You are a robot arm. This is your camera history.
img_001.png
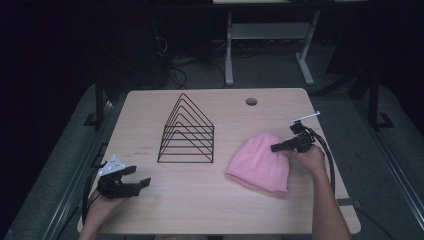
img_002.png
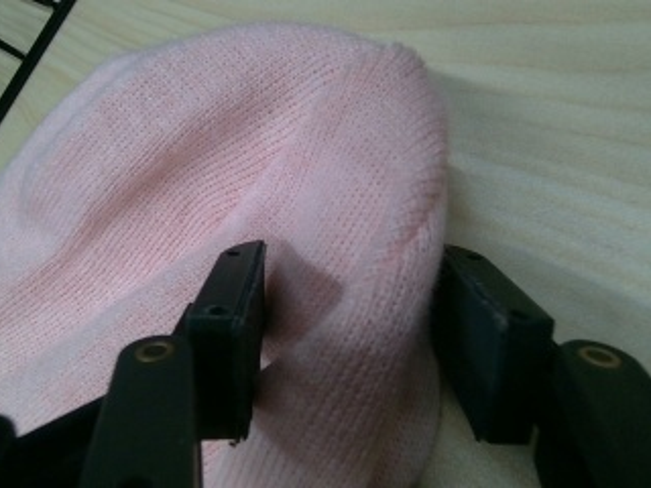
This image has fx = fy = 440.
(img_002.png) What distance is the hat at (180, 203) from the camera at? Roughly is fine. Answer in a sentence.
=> From where the picture was taken, the hat at (180, 203) is about 4 inches away.
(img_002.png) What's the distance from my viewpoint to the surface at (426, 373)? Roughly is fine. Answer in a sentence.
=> The range from the camera to the surface at (426, 373) is 4 inches.
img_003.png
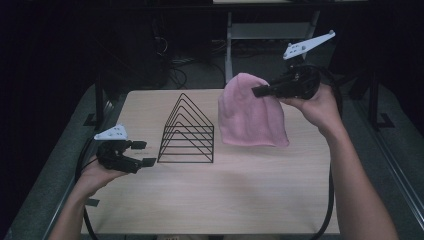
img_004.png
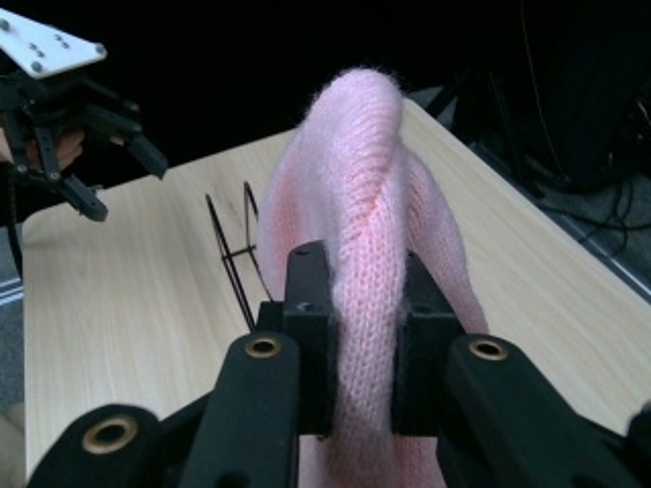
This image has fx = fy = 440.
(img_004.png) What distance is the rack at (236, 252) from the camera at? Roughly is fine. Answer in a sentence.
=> The depth at the rack at (236, 252) is 20 inches.
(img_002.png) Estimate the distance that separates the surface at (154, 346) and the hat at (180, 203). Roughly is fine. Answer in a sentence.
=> The hat at (180, 203) lies at a distance from the surface at (154, 346) of about 2 inches.
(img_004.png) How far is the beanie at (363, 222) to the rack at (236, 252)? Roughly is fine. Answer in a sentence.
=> The Euclidean distance from the beanie at (363, 222) to the rack at (236, 252) measures 18 inches.
